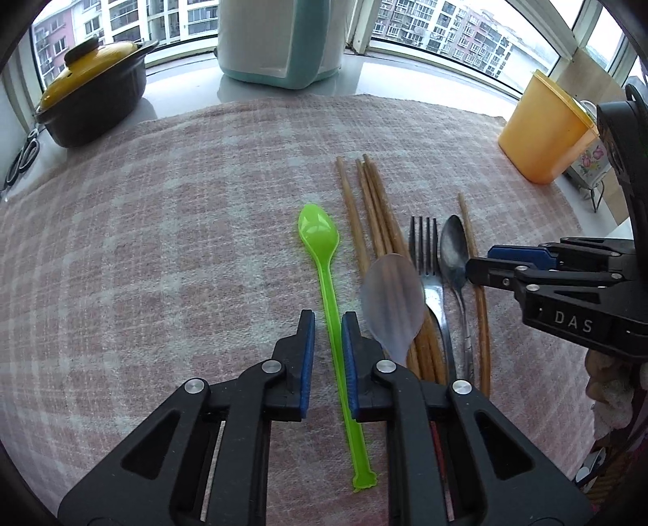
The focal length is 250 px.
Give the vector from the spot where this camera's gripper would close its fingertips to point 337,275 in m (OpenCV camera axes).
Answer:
(0.007, -0.023, 0.012)

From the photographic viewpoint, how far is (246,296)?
128mm

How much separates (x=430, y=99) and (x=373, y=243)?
0.299m

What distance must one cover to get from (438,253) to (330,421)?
0.121 m

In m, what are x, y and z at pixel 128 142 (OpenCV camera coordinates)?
(-0.190, -0.110, 0.167)

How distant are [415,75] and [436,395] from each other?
1.616ft

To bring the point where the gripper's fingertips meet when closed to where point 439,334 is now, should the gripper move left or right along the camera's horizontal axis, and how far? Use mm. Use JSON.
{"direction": "right", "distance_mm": 69}

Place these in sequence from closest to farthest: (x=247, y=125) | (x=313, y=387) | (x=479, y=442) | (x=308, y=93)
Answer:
(x=479, y=442) < (x=313, y=387) < (x=247, y=125) < (x=308, y=93)

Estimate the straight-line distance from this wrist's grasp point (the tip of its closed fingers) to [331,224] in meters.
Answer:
0.058

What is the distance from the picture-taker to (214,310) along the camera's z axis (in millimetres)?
122

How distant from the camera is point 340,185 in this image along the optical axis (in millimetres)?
175

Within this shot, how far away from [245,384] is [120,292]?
0.113 metres

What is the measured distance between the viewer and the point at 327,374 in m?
0.117

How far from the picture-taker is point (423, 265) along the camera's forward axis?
153 mm

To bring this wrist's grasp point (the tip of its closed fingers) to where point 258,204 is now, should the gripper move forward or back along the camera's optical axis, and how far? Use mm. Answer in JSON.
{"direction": "forward", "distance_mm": 25}

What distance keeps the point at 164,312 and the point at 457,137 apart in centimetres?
33.7

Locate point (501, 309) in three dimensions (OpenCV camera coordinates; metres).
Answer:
(0.133, 0.041, 0.151)

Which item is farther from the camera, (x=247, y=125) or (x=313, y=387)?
(x=247, y=125)

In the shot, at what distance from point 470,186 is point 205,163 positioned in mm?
236

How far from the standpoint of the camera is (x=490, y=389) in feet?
0.399

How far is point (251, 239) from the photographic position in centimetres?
14.4

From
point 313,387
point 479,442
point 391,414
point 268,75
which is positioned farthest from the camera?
point 268,75

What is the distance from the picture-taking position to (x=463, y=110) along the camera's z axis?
1.007 feet

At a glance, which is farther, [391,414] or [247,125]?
[247,125]

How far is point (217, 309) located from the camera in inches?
4.81

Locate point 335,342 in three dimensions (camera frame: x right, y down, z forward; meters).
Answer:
(0.005, 0.044, 0.123)
